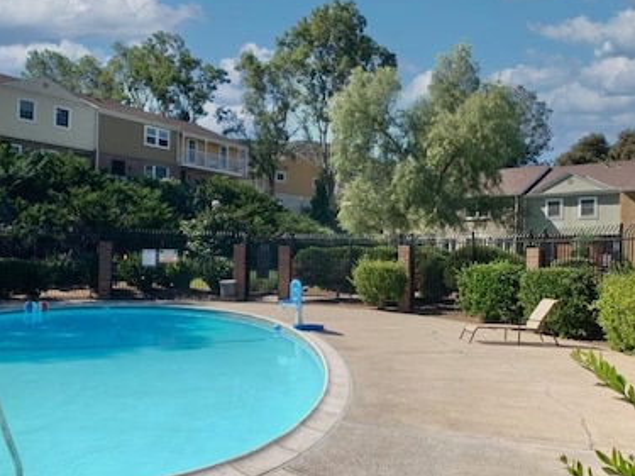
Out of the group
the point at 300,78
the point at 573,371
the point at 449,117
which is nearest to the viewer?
the point at 573,371

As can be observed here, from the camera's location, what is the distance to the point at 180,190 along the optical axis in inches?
1346

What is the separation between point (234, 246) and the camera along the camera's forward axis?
75.7 feet

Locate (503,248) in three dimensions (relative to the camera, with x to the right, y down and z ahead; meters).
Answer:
(6.94, 0.39, 23.34)

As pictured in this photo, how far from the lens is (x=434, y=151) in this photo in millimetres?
26228

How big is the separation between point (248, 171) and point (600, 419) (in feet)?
141

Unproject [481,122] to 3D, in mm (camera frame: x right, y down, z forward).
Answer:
(6722, -4689, 25844)

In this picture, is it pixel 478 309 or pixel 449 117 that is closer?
pixel 478 309

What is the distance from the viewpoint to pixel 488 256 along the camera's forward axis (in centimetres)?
2184

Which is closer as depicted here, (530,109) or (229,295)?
(229,295)

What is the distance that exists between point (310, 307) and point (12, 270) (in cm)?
977

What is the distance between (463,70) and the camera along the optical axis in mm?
27412

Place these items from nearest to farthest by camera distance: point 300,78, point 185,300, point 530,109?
point 185,300 → point 300,78 → point 530,109

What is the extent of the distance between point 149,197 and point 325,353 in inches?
793

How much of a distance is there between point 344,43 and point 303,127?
693cm

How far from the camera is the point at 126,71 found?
5387 cm

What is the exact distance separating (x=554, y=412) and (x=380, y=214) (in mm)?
19988

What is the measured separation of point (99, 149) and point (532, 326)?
30.7m

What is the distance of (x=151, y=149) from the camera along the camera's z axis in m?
40.6

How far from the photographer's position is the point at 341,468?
548cm

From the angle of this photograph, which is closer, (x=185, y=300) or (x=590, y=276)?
(x=590, y=276)

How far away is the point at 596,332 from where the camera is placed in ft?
45.5

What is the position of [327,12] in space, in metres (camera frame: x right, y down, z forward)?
(0.78, -16.78, 47.64)
